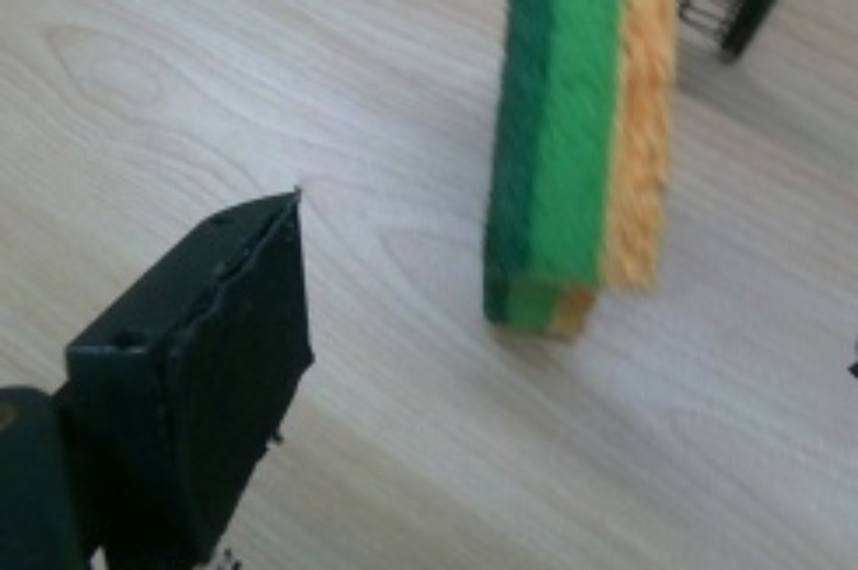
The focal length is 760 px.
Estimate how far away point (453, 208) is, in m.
0.214
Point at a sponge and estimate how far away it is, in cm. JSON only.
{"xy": [593, 12], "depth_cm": 11.9}
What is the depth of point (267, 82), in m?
0.228
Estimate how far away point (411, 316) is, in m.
0.203
